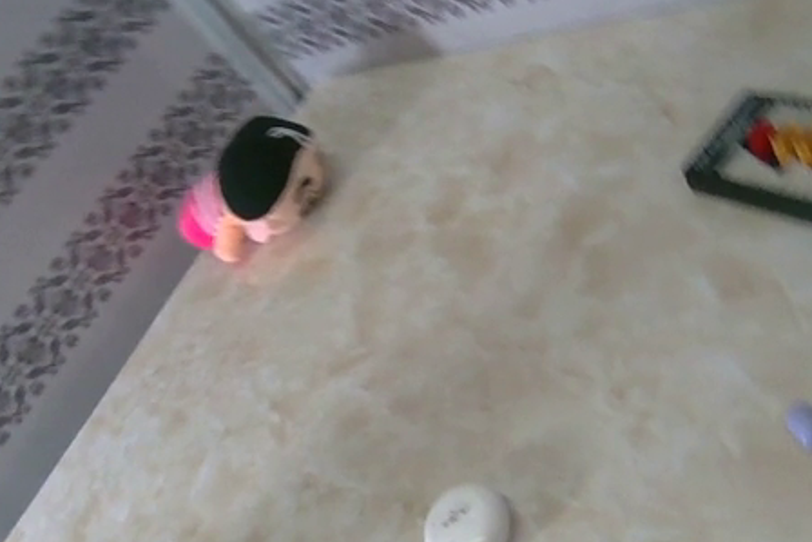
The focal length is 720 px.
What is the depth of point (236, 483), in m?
0.537
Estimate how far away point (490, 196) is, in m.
0.552
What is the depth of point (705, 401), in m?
0.360
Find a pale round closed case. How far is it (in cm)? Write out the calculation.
Pixel: (468, 528)
Endpoints: (425, 531), (512, 531)
Size in pixels = 512 - 425 = 87 px
Physical size ≈ 4.8 cm
Distance from the camera = focal length * physical size / size in pixels = 720 * 4.8 / 87 = 39.7 cm
